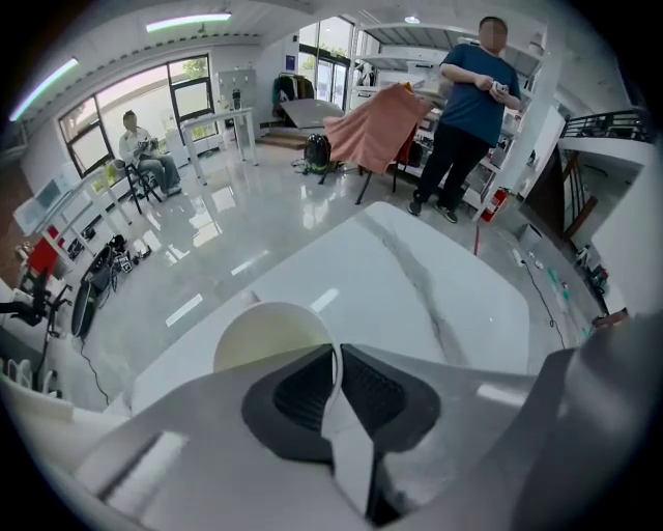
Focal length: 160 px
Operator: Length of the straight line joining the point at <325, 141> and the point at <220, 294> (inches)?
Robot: 64.0 inches.
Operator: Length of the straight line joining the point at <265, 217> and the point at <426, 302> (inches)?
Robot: 45.1 inches.
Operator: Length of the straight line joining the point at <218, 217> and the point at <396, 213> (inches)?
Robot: 51.6 inches.
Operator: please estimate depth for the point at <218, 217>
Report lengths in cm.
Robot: 105.9 centimetres.
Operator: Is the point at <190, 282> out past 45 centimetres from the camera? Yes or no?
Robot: Yes.
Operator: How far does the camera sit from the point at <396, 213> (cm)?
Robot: 38.4 centimetres.
